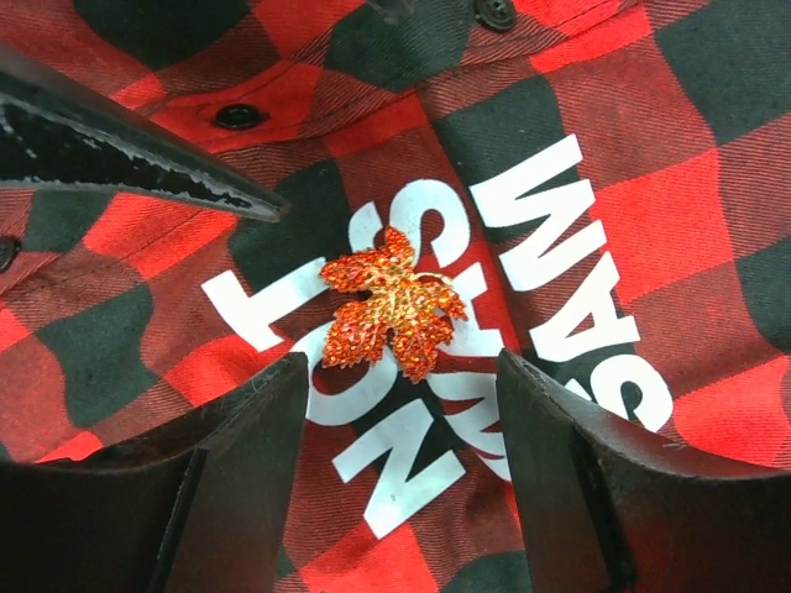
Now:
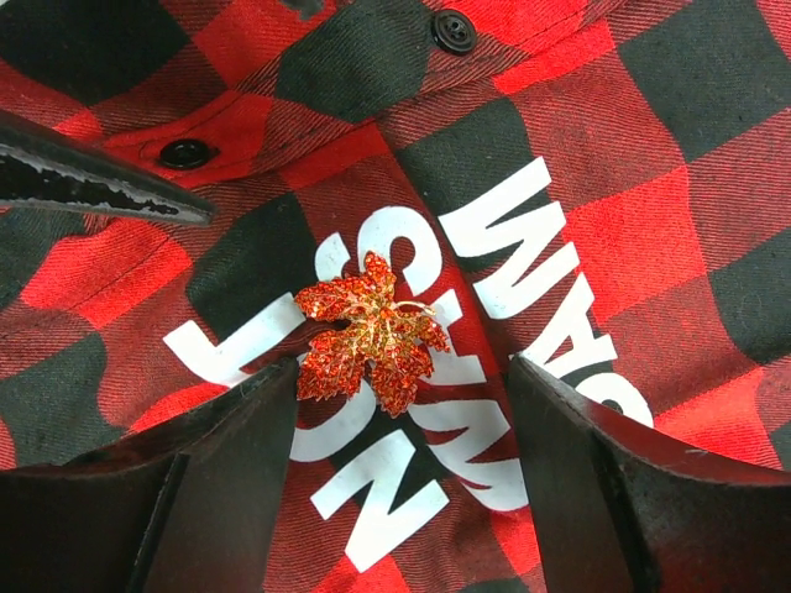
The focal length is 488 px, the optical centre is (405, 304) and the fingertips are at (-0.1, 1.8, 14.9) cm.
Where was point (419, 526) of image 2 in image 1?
[436, 495]
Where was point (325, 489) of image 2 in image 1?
[346, 454]
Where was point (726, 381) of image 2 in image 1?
[749, 368]
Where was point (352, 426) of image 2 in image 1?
[374, 395]
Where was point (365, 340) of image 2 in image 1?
[387, 309]
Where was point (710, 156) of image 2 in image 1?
[741, 140]
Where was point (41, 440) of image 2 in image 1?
[89, 378]
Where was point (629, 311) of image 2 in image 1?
[654, 294]
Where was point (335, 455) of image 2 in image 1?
[357, 421]
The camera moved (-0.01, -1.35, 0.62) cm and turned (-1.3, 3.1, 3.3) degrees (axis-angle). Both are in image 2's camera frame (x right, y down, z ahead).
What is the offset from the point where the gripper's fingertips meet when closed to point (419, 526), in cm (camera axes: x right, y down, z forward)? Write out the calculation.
In image 1: (436, 495)
Lens distortion: small
Without the rotation = (436, 495) rotated by (1.3, -3.1, -3.3) degrees = (420, 481)
Disparity in y = 481 - 526 = -45 px
Pixels from centre = 481 - 304 = 177 px
Depth = (focal length * move down - pixels from centre * move ahead) / disparity = (488 * (-1.35) - 177 * 0.62) / (-45) = (-658.8 - 109.74) / (-45) = -768.54 / (-45) = 17.1 cm
Right of the camera = (x - centre x) * depth / focal length = (419 - 405) * 17.1 / 488 = 0.5 cm
Down from the camera = (y - centre y) * depth / focal length = (526 - 304) * 17.1 / 488 = 7.8 cm
From the fingertips = (right, down, depth) - fingertips = (0.5, 7.8, 17.1) - (-0.1, 1.8, 14.9) = (0.6, 6.0, 2.2) cm
If I closed now, would that point be between the fingertips? no
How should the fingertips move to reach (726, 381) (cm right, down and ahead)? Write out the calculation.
In image 1: (749, 368)
Lens distortion: small
Without the rotation = (749, 368) rotated by (1.3, -3.1, -3.3) degrees = (713, 336)
Disparity in y = 336 - 381 = -45 px
Pixels from centre = 336 - 304 = 32 px
Depth = (focal length * move down - pixels from centre * move ahead) / disparity = (488 * (-1.35) - 32 * 0.62) / (-45) = (-658.8 - 19.84) / (-45) = -678.64 / (-45) = 15.1 cm
Right of the camera ≈ 10.1 cm
Down from the camera ≈ 2.4 cm
From the fingertips = (right, down, depth) - fingertips = (10.1, 2.4, 15.1) - (-0.1, 1.8, 14.9) = (10.2, 0.6, 0.2) cm
If I closed now, would that point be between the fingertips? no
